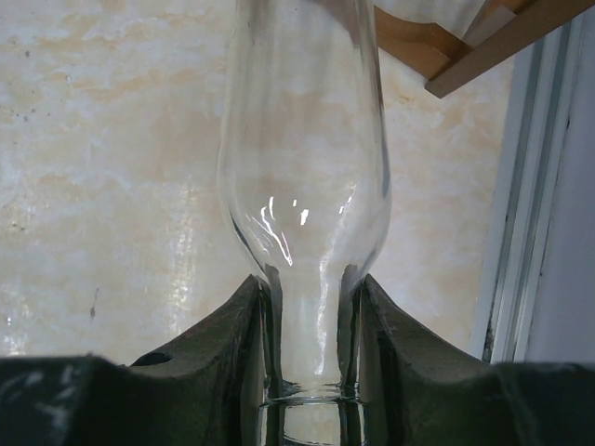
Of the spot at pixel 366,364 and the spot at pixel 224,420, the one nearer the lens is the spot at pixel 224,420.
Of the spot at pixel 467,173 and the spot at pixel 447,387, the one nearer the lens is the spot at pixel 447,387.
Of the spot at pixel 369,343 and the spot at pixel 489,73, the one nearer the lens is the spot at pixel 369,343.
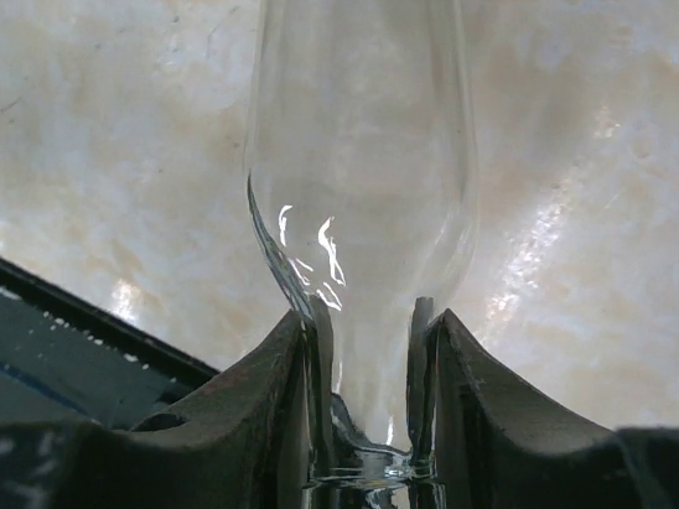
Of the spot at pixel 248,50 and the spot at pixel 560,5, the one nearer the lens is the spot at pixel 560,5.
Of the spot at pixel 451,6 and the spot at pixel 78,161, the one nearer the lens is the spot at pixel 451,6.
Of the spot at pixel 242,312 and the spot at pixel 518,40, the one nearer the lens is the spot at pixel 518,40.
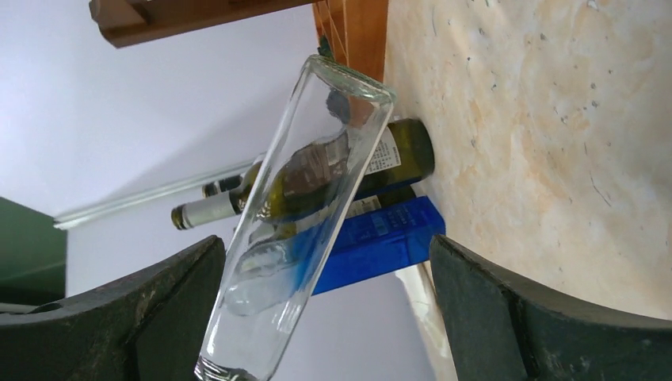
Of the spot at pixel 303,315 and the spot at pixel 627,259, the one nearer the lens is the spot at pixel 627,259.
Of the spot at pixel 550,271 and the spot at pixel 399,45, the one nearer the lens is the spot at pixel 550,271.
Of the spot at pixel 652,332 and the spot at pixel 596,308, the one nearer the lens is the spot at pixel 652,332.
